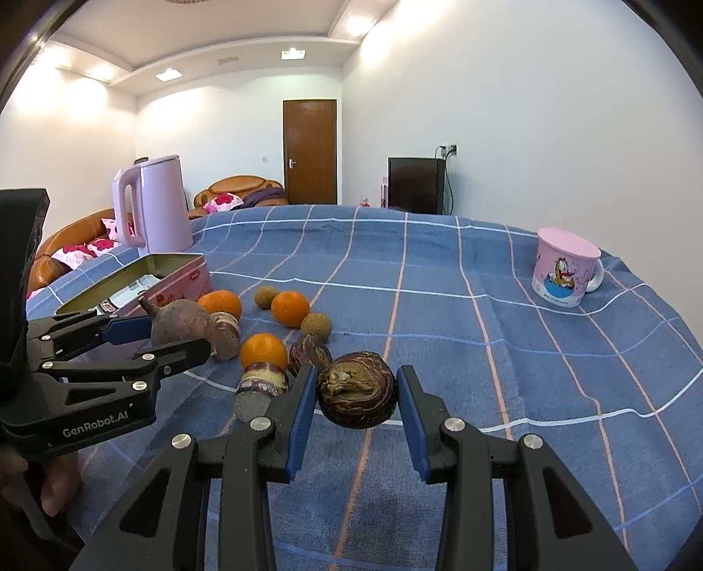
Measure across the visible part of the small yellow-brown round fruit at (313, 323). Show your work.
True size ≈ 2.5 cm
Edges: (303, 320), (331, 330)
Apparent size = √((331 − 303)² + (330 − 320)²) = 30 px
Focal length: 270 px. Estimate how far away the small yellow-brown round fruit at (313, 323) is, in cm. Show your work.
Depth = focal length × true size / apparent size = 270 × 2.5 / 30 = 22.5 cm
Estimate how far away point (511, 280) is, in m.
0.35
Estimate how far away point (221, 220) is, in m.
0.52
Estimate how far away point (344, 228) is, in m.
0.44
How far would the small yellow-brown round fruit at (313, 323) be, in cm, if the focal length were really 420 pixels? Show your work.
Depth = focal length × true size / apparent size = 420 × 2.5 / 30 = 35.0 cm
